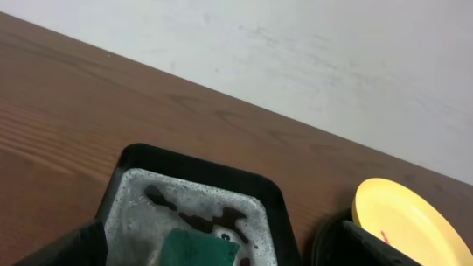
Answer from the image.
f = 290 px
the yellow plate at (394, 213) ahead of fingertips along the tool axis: 0.256 m.
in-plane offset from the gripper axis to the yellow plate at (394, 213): Right by 0.260 m and down by 0.218 m.
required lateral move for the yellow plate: Right.
